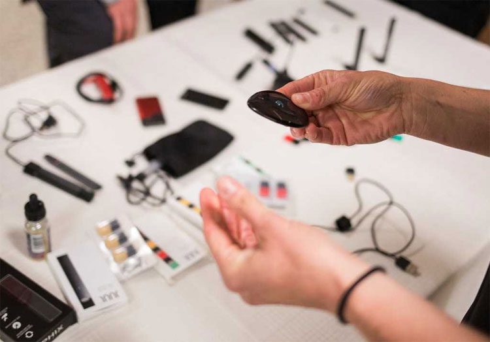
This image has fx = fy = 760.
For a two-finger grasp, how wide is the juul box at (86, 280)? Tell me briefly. About 73 millimeters across.
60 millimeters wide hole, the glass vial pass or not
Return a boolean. true
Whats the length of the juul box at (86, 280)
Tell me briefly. It measures roughly 106 millimeters.
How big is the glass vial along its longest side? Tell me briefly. About 89 millimeters, I think.
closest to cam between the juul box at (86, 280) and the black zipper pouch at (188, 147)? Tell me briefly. The juul box is nearer.
